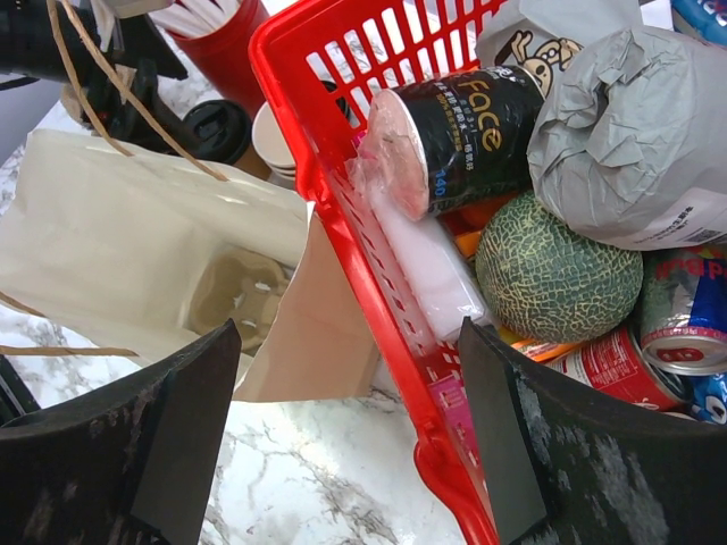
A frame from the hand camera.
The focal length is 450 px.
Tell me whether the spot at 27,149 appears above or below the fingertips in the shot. above
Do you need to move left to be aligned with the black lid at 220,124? yes
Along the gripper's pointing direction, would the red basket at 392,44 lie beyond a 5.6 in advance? yes
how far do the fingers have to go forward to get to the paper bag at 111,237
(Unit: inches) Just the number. 7.2
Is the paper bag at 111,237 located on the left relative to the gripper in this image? yes
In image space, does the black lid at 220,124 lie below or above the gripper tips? above
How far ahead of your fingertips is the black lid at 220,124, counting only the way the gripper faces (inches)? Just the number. 13.8
